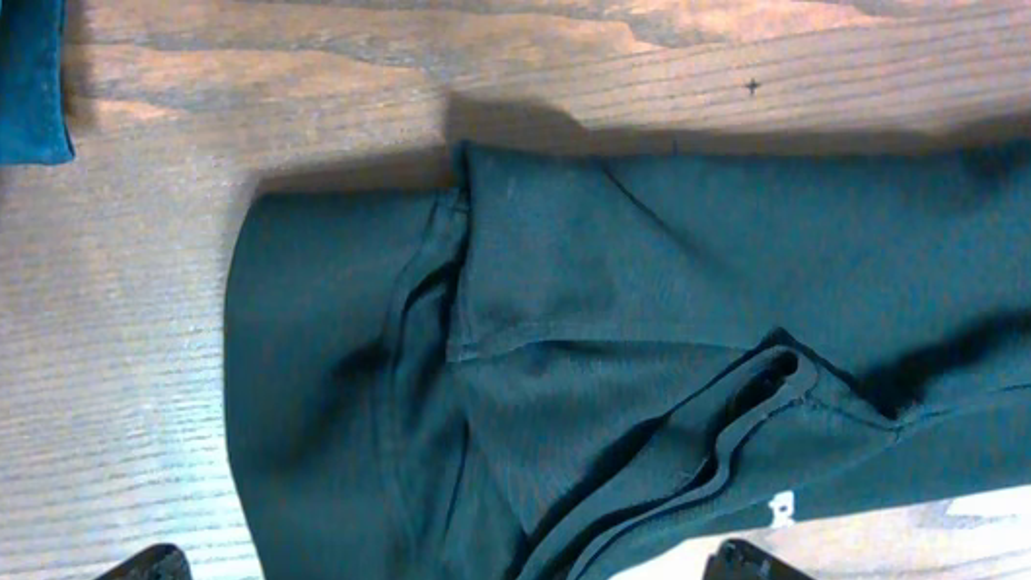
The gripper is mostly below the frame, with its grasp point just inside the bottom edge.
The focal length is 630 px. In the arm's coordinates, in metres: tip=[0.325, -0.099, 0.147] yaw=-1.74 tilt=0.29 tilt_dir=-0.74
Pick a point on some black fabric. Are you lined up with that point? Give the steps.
Black fabric: pixel (572, 351)
Spot straight below the gripper: (383, 355)
Error right in the picture: about 0.074 m
Error up in the picture: about 0.001 m
Picture right, in the arm's axes = (cos(yaw), sin(yaw)) = (cos(-1.74), sin(-1.74)) = (-0.168, -0.986)
Picture up, in the arm's axes = (-sin(yaw), cos(yaw)) = (0.986, -0.168)
Move = error right * picture right + error up * picture up = 0.074 * (-0.168, -0.986) + 0.001 * (0.986, -0.168) = (-0.011, -0.073) m
Goal = tip + move = (0.325, -0.099) + (-0.011, -0.073) = (0.314, -0.172) m
Length of the move = sqrt((-0.011)^2 + (-0.073)^2) = 0.074 m
Lined up (within 0.02 m)? 0.074 >= 0.02, so no
